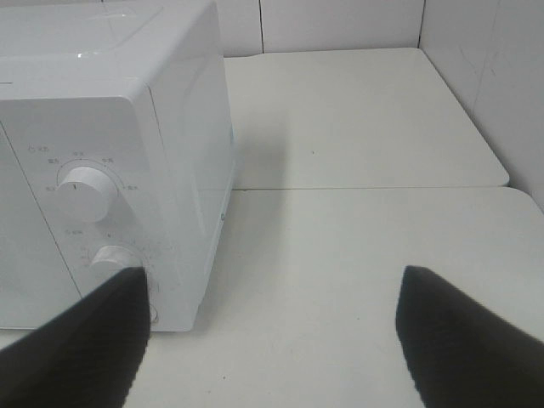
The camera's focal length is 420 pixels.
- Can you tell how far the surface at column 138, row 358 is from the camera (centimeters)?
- 11.3 cm
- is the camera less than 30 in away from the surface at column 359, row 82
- No
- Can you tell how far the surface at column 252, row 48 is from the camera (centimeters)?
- 101.2 cm
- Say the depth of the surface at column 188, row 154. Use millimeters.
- 383 mm
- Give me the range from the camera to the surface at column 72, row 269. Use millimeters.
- 359 mm
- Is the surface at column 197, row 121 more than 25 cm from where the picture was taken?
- Yes
